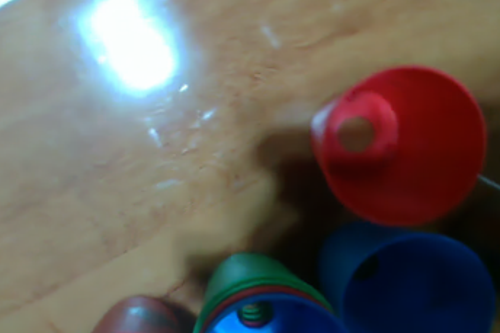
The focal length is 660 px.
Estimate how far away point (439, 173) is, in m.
0.344
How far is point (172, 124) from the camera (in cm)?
40.4
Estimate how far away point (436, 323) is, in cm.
36.1
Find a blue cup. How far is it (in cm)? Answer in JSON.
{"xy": [404, 281], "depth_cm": 39.4}
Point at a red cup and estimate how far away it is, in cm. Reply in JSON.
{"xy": [398, 135], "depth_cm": 39.8}
